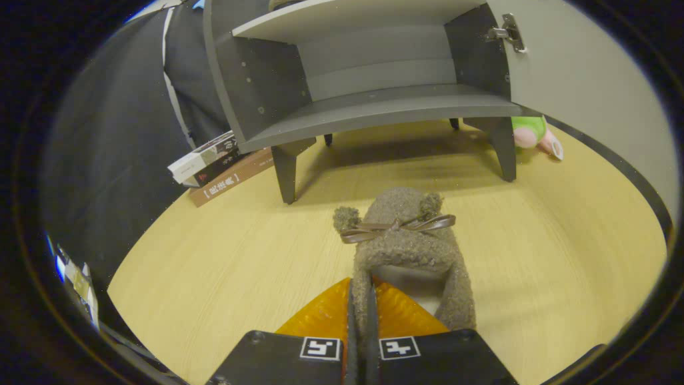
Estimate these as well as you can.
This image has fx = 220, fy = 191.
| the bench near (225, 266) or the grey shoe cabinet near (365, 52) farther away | the grey shoe cabinet |
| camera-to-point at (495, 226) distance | 21.1 centimeters |
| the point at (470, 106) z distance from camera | 19.2 centimeters |
